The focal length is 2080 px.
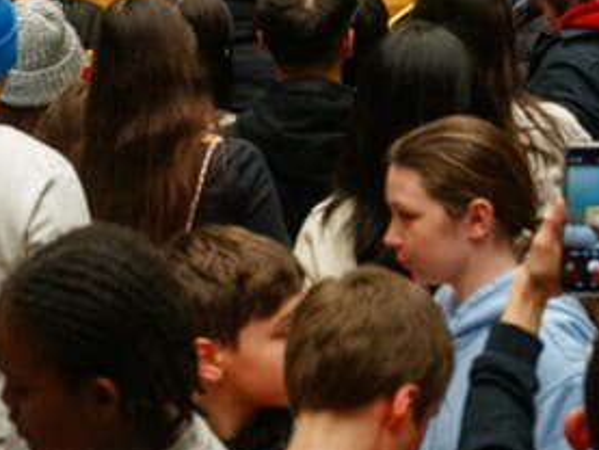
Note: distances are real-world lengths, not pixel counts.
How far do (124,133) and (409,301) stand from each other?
4.28ft

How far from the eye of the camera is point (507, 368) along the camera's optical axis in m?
2.77

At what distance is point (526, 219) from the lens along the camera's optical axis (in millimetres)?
3575

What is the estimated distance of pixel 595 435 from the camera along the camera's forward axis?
8.43 ft

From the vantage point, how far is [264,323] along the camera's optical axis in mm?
3535

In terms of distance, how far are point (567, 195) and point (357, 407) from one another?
426 mm

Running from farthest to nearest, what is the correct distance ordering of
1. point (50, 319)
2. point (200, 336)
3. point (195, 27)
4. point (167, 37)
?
point (195, 27), point (167, 37), point (200, 336), point (50, 319)

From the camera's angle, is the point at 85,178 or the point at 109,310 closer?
the point at 109,310

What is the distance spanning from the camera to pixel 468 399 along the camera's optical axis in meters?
2.80

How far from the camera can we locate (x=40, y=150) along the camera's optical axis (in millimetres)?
3568

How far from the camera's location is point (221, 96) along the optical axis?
18.2 ft

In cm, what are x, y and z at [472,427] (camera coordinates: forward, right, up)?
(276, 23, -27)

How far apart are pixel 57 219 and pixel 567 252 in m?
0.98

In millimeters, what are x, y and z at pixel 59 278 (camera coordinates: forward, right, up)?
(2747, -317, -70)

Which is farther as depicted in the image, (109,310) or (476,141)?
(476,141)

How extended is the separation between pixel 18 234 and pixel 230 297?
0.37 metres

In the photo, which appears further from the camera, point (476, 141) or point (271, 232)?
point (271, 232)

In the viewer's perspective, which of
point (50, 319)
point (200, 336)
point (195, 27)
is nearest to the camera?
point (50, 319)

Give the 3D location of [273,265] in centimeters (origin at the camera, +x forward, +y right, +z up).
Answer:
(354, -4, -7)

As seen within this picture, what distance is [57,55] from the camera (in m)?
4.58

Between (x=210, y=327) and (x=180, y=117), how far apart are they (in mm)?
801

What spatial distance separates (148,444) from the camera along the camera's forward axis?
107 inches

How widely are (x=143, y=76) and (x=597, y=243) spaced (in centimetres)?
152
